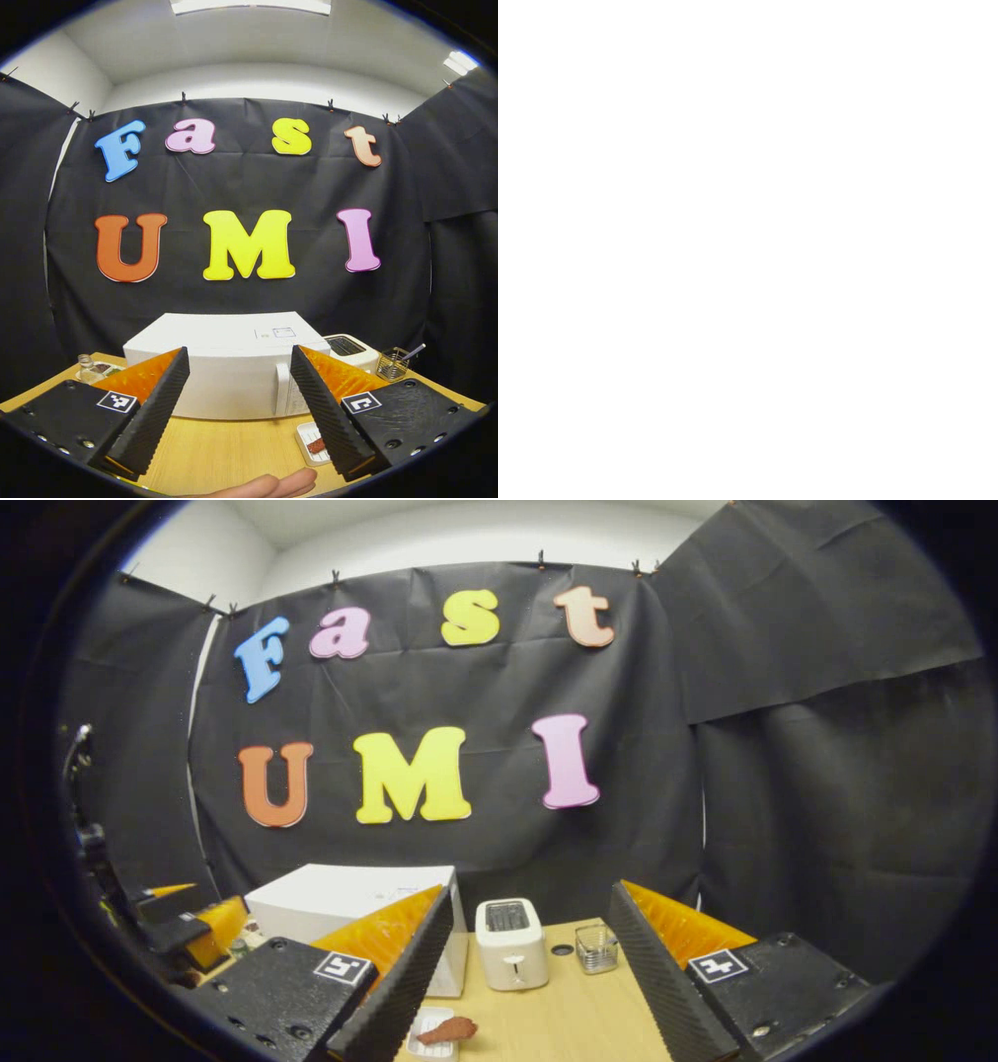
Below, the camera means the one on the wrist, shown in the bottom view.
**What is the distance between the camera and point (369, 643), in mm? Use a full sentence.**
Along the camera's viewing axis, point (369, 643) is 919 mm out.

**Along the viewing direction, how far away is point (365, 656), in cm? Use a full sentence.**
In camera coordinates, point (365, 656) has a depth of 92.1 cm.

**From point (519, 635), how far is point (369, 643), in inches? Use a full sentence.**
A straight line from point (519, 635) to point (369, 643) would be 20.1 in long.

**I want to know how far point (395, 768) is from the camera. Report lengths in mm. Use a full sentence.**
From the lens, point (395, 768) is about 935 mm away.

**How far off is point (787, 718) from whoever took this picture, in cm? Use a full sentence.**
The estimated depth of point (787, 718) from the camera is 50.4 cm.

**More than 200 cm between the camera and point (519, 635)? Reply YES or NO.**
NO

